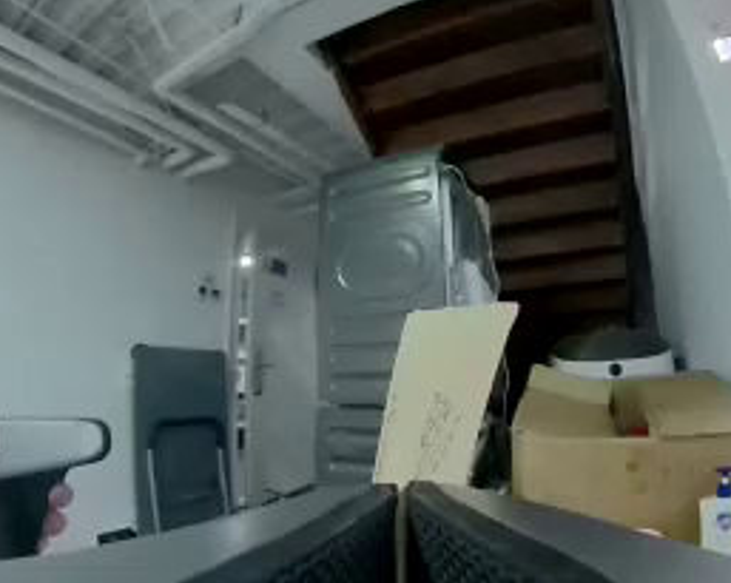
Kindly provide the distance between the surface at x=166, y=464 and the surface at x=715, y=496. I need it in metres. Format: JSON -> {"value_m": 2.37}
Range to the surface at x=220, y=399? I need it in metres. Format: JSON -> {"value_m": 2.57}
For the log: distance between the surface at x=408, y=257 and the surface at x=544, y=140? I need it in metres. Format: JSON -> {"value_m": 1.19}
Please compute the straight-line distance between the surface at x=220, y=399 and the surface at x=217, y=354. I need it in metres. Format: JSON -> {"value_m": 0.28}
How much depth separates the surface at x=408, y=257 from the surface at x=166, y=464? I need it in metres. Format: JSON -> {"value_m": 0.82}
